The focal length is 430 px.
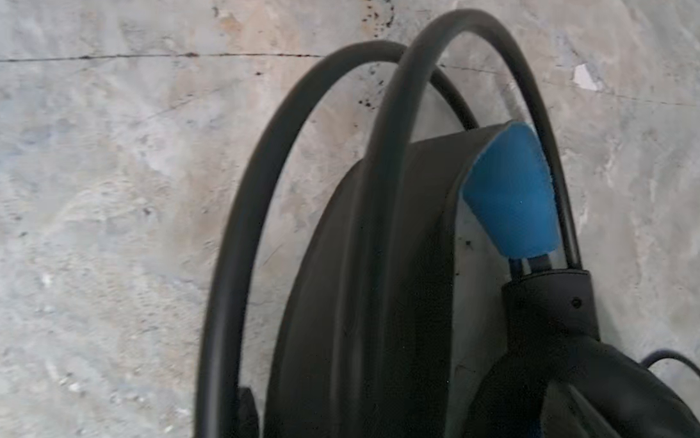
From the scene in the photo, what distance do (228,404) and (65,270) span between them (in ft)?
0.354

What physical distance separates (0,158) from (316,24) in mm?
118

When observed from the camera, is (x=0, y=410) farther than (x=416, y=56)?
Yes

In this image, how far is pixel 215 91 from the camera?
17.1 centimetres

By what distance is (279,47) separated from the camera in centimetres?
18.0

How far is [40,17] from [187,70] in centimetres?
4.6

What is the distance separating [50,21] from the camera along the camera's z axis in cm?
15.3

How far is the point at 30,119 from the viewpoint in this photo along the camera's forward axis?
0.499ft

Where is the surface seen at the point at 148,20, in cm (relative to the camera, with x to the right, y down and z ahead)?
(-7.4, -7.0, 16.3)

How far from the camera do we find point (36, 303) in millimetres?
154

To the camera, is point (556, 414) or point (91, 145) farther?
point (91, 145)

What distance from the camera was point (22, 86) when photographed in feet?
0.495

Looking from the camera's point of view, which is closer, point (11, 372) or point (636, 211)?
point (11, 372)

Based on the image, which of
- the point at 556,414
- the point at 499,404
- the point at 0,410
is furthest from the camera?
the point at 499,404

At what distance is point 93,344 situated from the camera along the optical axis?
159mm

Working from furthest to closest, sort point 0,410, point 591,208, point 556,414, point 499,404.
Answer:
point 591,208
point 499,404
point 0,410
point 556,414

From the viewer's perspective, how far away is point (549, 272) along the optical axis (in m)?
0.190

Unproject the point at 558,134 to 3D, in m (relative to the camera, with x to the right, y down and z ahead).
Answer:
(0.121, -0.046, 0.235)

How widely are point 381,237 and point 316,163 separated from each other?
0.368 ft

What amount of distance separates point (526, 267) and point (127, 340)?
16.6 centimetres

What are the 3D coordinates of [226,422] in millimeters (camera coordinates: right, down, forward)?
(-19, 30, 76)

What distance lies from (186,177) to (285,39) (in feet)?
0.218

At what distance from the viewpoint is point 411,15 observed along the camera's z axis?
0.202m
